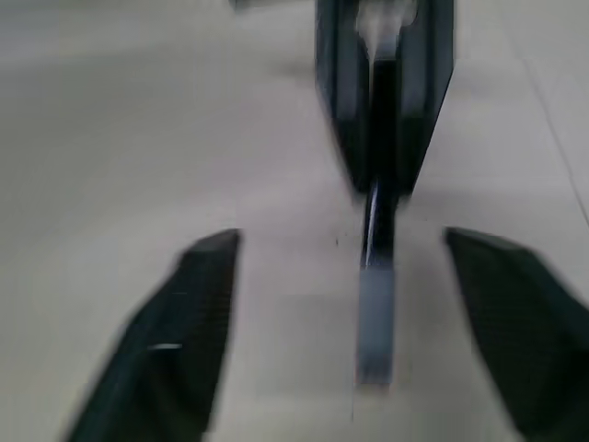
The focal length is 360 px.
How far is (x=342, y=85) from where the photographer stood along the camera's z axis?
0.343 ft

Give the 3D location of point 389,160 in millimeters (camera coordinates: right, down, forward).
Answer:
(33, -20, 120)

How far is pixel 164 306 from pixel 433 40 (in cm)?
9.8

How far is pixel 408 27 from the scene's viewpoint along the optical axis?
102mm

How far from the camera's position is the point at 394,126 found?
114mm

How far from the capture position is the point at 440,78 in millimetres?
101

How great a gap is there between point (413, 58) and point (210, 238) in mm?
74

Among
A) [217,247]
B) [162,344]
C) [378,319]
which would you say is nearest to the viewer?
[162,344]

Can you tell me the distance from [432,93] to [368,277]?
0.06 meters

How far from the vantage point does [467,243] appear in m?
0.09

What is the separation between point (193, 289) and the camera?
0.07 metres

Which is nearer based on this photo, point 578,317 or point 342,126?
point 578,317

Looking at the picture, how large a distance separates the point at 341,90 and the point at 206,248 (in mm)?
60

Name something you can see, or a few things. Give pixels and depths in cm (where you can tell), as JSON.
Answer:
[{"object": "cap", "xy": [375, 328]}, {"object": "marker", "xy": [379, 216], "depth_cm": 12.1}]

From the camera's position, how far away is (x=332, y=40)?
0.11 m

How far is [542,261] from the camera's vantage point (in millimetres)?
71

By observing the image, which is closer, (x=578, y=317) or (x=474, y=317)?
(x=578, y=317)

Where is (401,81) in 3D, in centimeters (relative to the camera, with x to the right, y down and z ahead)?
(3.1, -3.9, 10.1)
